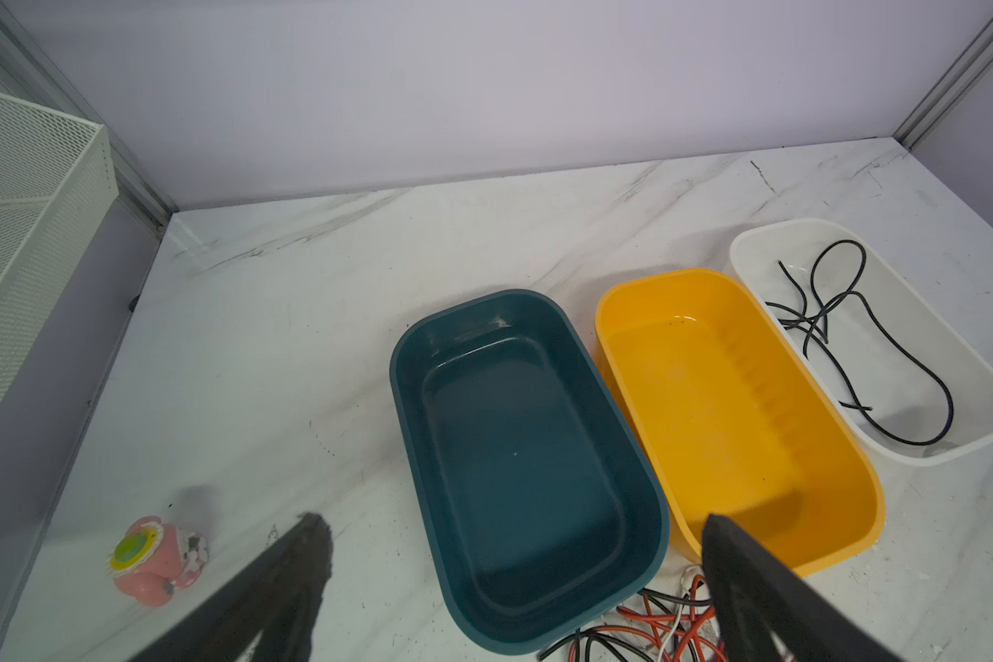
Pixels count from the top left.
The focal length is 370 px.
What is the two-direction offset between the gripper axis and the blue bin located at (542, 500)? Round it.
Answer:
In the end effector's frame, pointing the fingers straight at the blue bin located at (542, 500) calls for a shift of 0.02 m to the right and 0.18 m down.
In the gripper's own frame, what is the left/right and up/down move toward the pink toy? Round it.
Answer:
Go 0.25 m to the left and 0.16 m down.
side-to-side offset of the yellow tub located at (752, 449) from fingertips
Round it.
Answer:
Just about 0.22 m to the right.
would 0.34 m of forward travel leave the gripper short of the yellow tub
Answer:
Nope
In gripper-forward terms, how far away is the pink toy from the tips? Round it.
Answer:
Something like 0.10 m.
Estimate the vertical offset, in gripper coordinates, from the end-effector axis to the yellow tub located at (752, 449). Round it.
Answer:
The gripper's vertical error to the yellow tub located at (752, 449), expressed in its own frame, is 0.17 m down.
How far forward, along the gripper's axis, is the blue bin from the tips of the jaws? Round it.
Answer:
0.16 m ahead.
